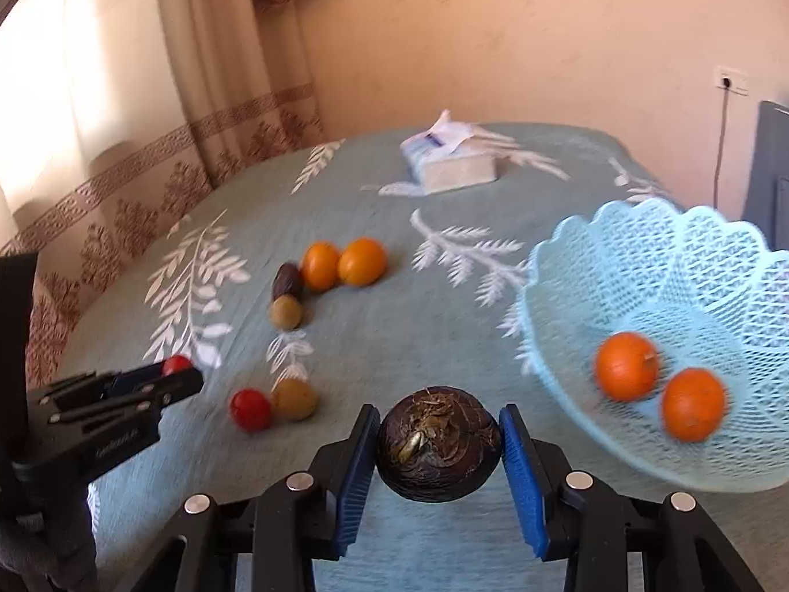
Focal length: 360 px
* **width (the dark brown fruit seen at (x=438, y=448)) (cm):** 3.9
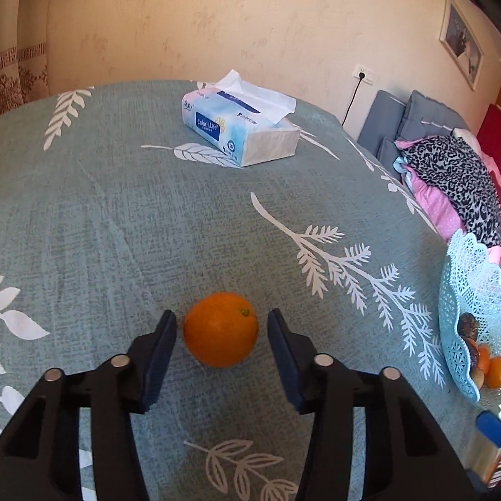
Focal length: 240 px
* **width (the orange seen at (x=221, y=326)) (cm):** 3.7
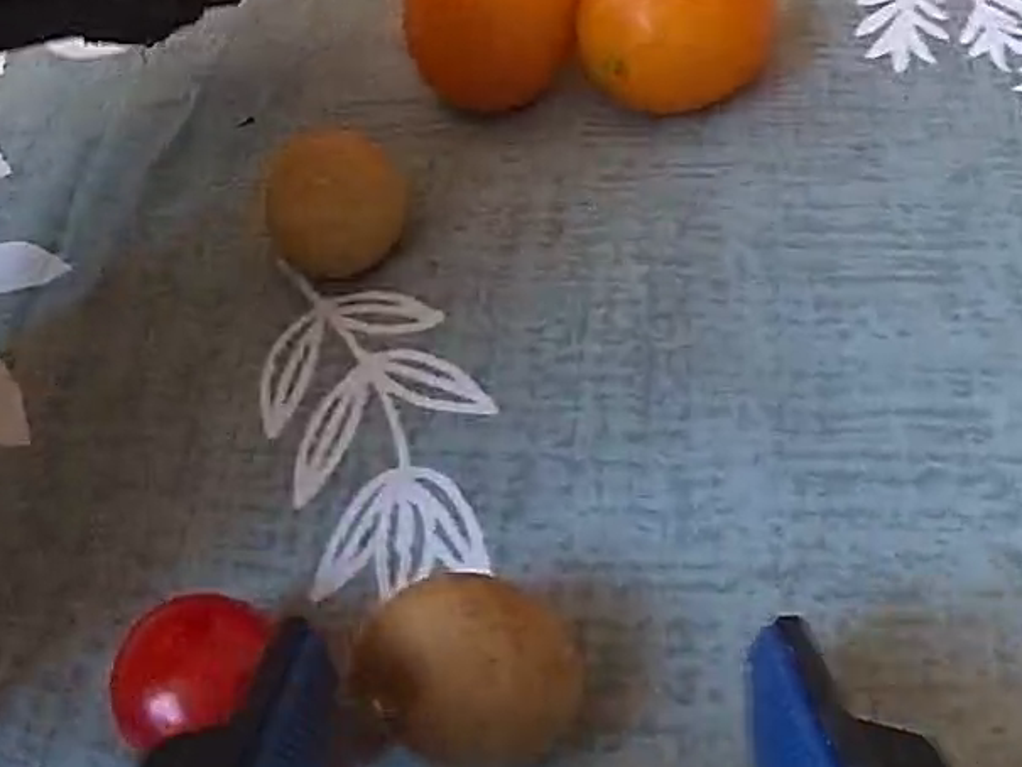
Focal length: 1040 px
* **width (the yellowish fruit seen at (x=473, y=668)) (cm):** 2.7
